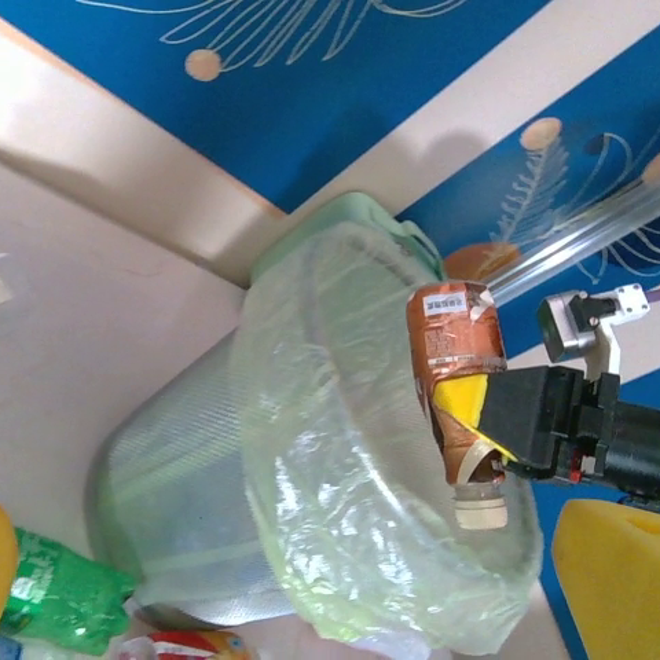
Input: Select right or left: where is the brown-labelled bottle relative to the gripper jaws in the photo?
(A) right
(B) left
Output: (A) right
Input: Advancing 20 inches: do the gripper fingertips pass the brown-labelled bottle?
(A) Yes
(B) No
Output: (A) Yes
